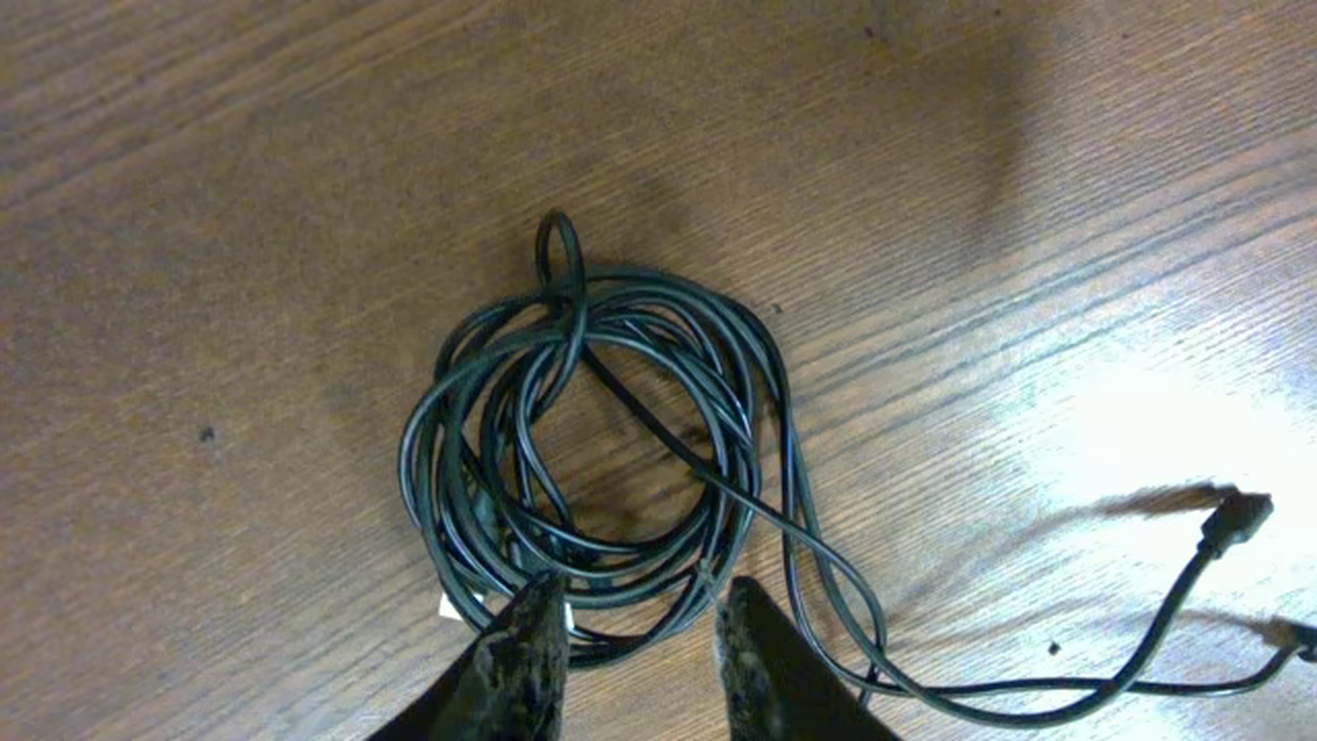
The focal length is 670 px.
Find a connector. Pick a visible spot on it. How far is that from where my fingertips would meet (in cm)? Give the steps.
Where the fingertips would meet: pixel (653, 608), depth ≈ 9.5 cm
Connector: pixel (1241, 513), depth ≈ 22.8 cm
Ahead = object depth − fingertip depth = 22.8 − 9.5 = 13.3 cm
Right of the fingertips ≈ 20.1 cm
Down from the fingertips ≈ 1.5 cm
Straight-line distance = √(ahead² + right² + down²) = √(13.3² + 20.1² + 1.5²) = 24.1 cm
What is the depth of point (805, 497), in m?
0.211
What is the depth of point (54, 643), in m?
0.195
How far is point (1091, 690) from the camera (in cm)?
23.0
